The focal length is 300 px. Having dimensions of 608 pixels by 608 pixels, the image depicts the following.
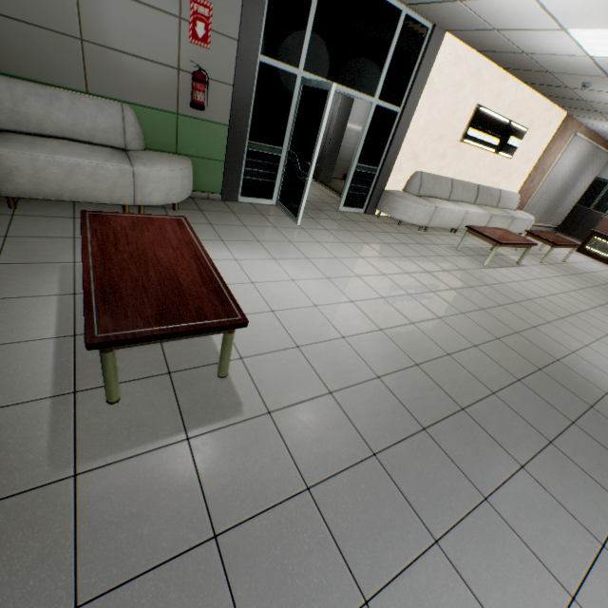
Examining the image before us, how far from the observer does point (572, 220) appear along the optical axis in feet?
39.6

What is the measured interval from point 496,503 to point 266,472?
1.41 metres

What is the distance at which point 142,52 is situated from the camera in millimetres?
3613

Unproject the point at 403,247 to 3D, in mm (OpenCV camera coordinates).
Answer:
(1813, -1032, 5551)

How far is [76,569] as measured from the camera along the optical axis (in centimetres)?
116

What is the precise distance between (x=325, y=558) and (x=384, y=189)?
21.9 ft

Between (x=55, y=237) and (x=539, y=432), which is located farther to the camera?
(x=55, y=237)

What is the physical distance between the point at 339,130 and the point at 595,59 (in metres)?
4.91

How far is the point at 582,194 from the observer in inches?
462

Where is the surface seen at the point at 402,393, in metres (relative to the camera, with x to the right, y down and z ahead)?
(0.78, 0.71, 2.41)

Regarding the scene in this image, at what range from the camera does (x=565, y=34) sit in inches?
160

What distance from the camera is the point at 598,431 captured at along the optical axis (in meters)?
2.65

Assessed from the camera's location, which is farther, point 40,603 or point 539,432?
point 539,432

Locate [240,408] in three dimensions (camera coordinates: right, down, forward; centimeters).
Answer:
(-40, 66, 193)

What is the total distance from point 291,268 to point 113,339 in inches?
96.8

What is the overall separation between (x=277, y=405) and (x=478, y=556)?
1322mm

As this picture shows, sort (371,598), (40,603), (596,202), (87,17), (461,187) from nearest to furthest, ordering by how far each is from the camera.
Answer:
(40,603)
(371,598)
(87,17)
(461,187)
(596,202)

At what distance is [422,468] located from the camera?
190cm

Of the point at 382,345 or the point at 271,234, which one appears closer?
the point at 382,345

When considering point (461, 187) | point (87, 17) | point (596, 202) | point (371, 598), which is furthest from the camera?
point (596, 202)

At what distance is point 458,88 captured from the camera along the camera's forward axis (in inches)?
241

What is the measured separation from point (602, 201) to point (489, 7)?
1137cm

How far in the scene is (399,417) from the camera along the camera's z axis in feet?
7.22
